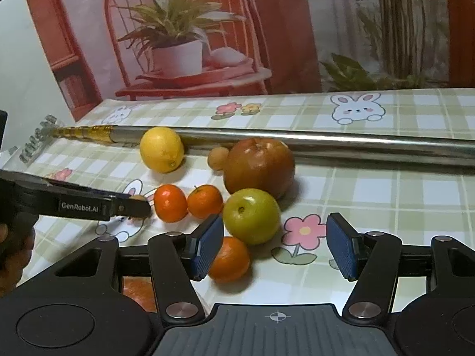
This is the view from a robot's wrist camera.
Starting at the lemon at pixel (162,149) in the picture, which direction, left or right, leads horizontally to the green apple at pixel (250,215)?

right

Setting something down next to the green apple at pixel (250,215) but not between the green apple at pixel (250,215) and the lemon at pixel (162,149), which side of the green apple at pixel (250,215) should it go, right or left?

right

